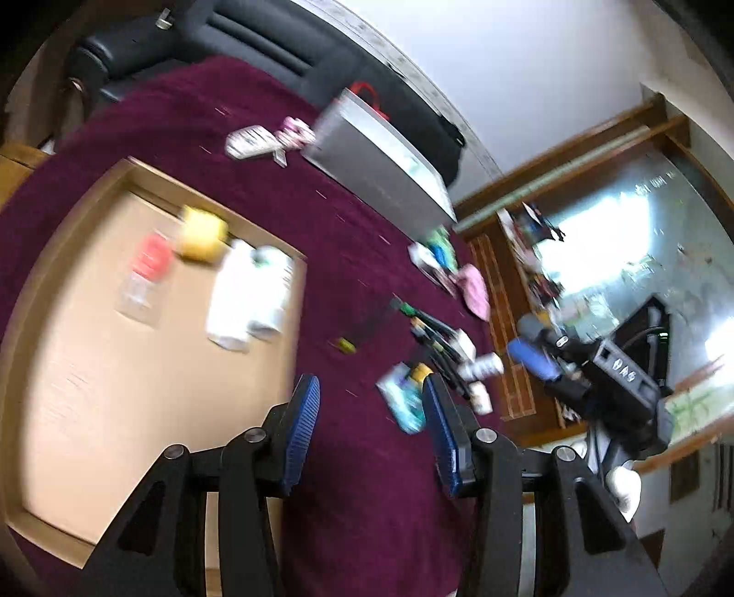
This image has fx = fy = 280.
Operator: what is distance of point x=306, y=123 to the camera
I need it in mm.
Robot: 431 mm.
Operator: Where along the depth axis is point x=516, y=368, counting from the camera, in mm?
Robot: 1056 mm.
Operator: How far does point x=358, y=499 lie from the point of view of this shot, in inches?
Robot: 9.7 in.
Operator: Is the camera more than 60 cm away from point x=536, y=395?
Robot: Yes.
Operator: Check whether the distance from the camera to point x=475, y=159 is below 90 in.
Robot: Yes.
